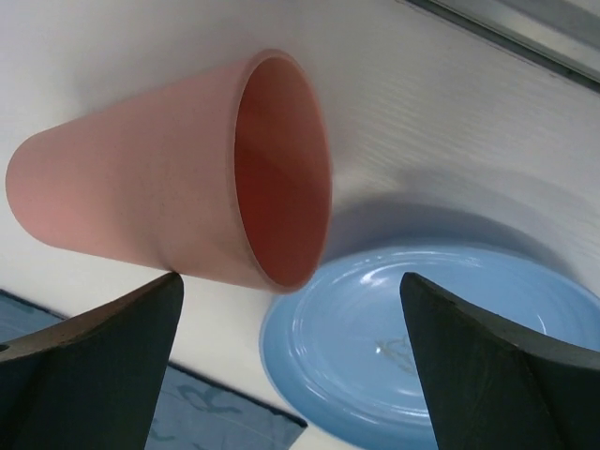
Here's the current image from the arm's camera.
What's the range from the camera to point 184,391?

32.9cm

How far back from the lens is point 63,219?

14.4cm

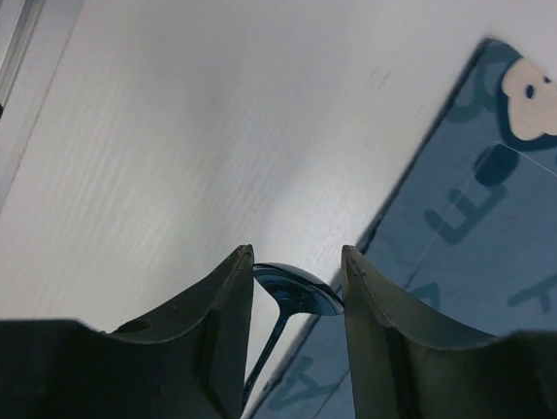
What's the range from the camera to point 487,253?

28.8cm

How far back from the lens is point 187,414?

6.7cm

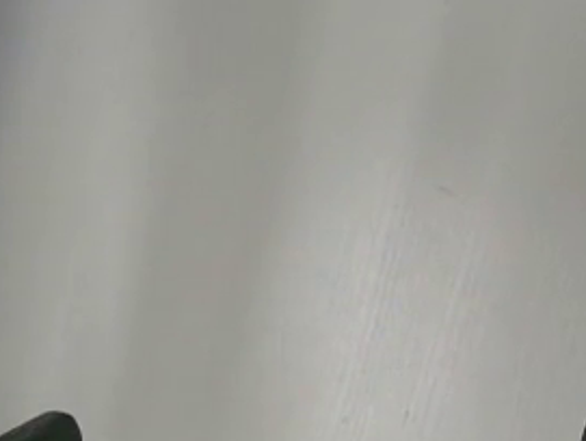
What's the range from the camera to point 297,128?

39.6cm

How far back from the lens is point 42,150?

51.3cm

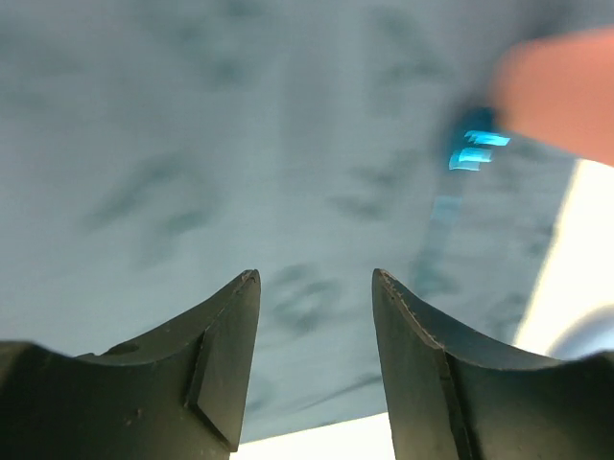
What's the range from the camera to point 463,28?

23.1cm

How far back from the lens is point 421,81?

23.5cm

